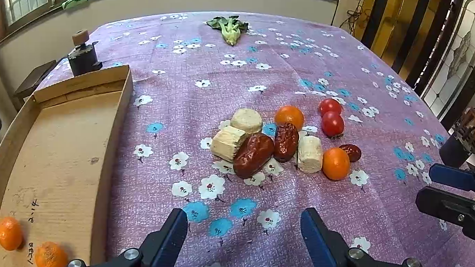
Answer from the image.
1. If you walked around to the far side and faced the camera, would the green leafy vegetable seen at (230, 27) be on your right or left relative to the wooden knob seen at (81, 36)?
left
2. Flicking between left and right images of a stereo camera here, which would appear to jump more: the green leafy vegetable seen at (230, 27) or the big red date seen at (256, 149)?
the big red date
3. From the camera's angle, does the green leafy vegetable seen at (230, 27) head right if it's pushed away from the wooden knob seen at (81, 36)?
yes
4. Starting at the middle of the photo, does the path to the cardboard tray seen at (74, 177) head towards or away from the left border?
towards
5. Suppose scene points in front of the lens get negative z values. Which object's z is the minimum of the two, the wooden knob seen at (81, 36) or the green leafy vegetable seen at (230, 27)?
the green leafy vegetable
